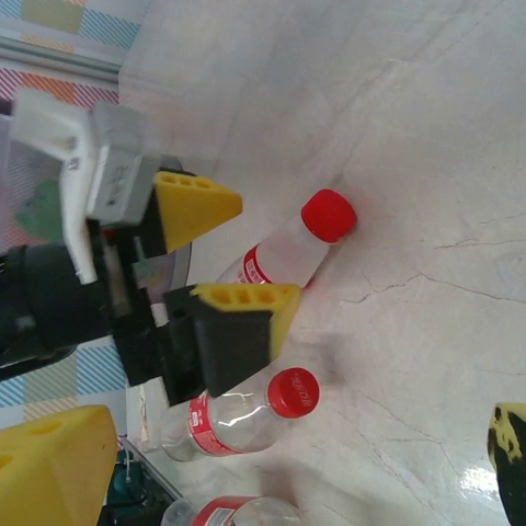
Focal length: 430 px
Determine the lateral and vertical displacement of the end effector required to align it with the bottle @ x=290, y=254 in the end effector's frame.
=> left 0.4 centimeters, then down 4.3 centimeters
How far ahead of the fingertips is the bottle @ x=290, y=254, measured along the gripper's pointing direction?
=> 18.1 centimeters
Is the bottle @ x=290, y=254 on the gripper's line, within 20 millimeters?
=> nope
